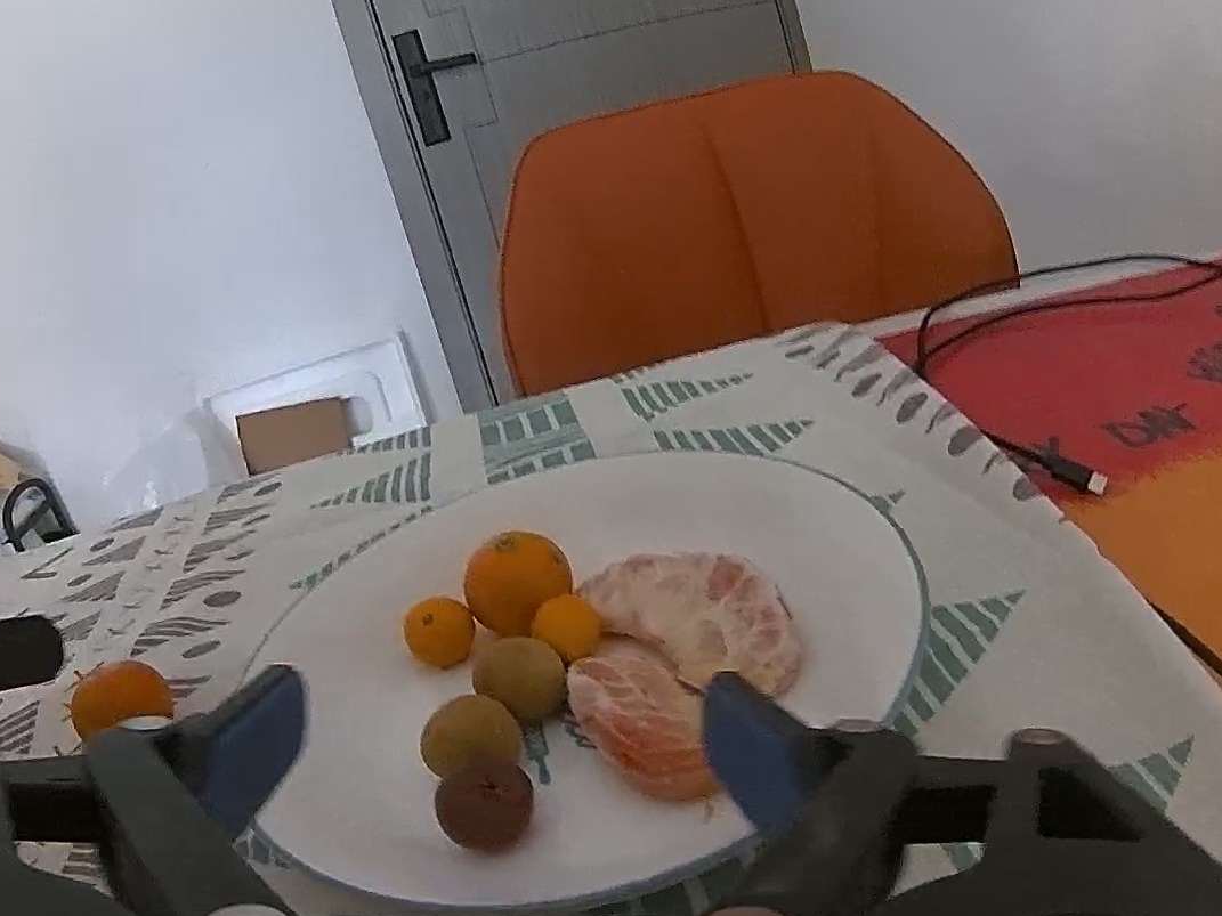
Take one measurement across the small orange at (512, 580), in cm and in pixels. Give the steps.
True size: about 3.7 cm
Endpoints: (475, 617), (552, 542)
Size in the image = sqrt((552 - 475)^2 + (617 - 542)^2) = 107 px
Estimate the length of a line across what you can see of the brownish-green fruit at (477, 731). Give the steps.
True size: about 2.8 cm
Endpoints: (420, 743), (516, 723)
Size in the image = sqrt((516 - 420)^2 + (743 - 723)^2) = 98 px
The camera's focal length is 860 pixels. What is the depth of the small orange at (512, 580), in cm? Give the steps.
Depth = focal length * true size / size in the image = 860 * 3.7 / 107 = 29.7 cm
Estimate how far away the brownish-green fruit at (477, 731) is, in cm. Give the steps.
Depth = focal length * true size / size in the image = 860 * 2.8 / 98 = 24.6 cm
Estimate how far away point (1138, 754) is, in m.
0.162
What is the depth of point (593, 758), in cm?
23.3
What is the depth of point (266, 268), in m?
1.665
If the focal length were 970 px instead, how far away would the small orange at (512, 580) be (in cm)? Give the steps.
Depth = focal length * true size / size in the image = 970 * 3.7 / 107 = 33.5 cm
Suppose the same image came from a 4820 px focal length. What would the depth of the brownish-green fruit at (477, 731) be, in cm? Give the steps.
Depth = focal length * true size / size in the image = 4820 * 2.8 / 98 = 137.7 cm
